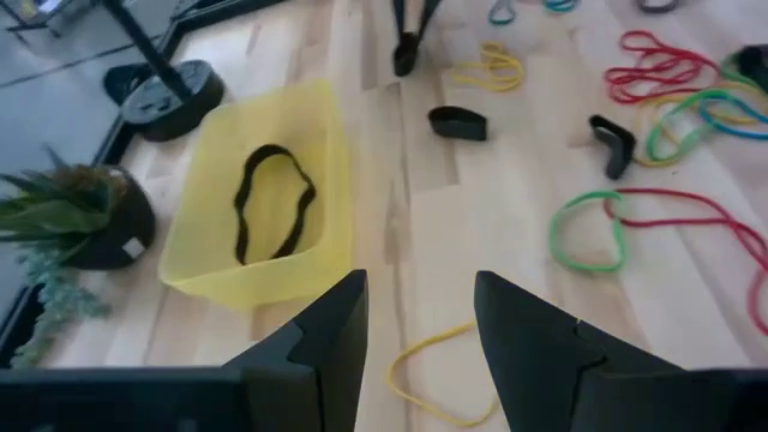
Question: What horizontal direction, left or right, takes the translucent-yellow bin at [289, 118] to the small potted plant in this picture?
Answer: Left.

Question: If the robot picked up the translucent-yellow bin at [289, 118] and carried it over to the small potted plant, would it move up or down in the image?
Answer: Down.

